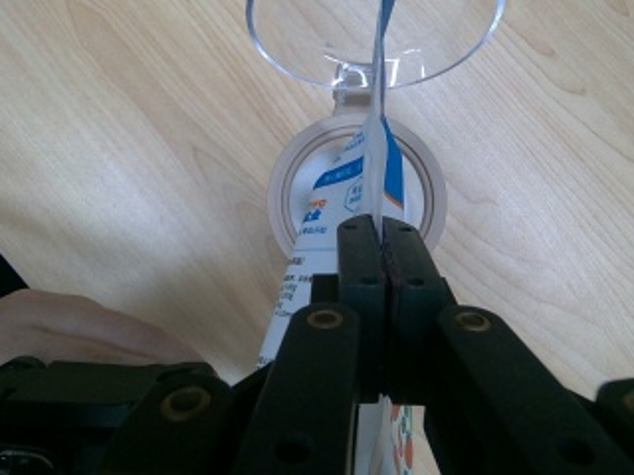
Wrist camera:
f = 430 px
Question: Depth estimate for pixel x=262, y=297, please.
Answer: 28.2 centimeters

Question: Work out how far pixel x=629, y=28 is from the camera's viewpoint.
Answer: 27.7 centimeters

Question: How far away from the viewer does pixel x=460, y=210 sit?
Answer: 27.9 centimeters

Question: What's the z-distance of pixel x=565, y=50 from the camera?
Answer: 27.8 centimeters

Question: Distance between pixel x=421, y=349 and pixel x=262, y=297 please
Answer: 20.8 centimeters

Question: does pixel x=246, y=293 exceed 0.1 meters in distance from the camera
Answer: Yes

